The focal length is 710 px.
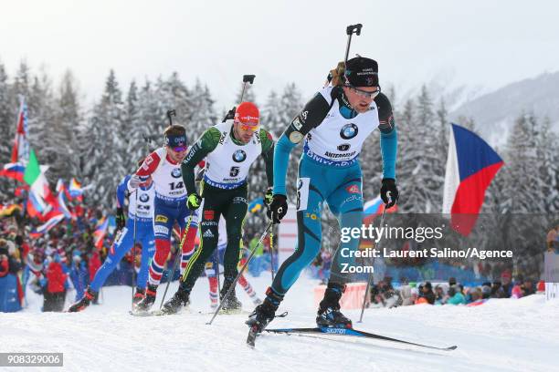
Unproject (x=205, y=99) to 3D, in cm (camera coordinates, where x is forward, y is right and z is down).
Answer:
(4422, -460, -540)

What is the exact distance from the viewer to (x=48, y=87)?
78.4 m

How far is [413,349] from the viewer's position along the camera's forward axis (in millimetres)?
4992

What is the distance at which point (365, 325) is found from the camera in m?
6.20

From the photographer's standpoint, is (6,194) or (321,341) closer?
(321,341)

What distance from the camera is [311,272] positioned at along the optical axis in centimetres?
2395

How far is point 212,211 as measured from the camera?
7422mm

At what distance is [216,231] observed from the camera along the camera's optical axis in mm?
7391

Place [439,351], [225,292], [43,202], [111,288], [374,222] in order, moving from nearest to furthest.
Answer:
[439,351] < [225,292] < [374,222] < [111,288] < [43,202]

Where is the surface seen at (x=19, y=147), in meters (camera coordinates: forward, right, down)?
(28.11, -10.33, -1.54)

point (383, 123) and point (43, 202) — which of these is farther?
point (43, 202)

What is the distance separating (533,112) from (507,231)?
1718 inches

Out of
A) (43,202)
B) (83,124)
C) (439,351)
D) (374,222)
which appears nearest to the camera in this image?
(439,351)

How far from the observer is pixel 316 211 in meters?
5.46

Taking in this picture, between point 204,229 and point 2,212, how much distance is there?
14590 millimetres

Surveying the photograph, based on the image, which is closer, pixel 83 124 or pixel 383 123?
pixel 383 123

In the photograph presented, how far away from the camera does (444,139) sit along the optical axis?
54188 mm

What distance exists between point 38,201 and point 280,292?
18384mm

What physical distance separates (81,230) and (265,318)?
23.2m

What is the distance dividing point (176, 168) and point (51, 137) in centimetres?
4565

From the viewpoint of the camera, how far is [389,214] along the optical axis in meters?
12.2

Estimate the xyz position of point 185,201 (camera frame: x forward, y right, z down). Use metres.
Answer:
(8.75, -1.16, 0.19)

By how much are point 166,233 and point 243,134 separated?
2.02m
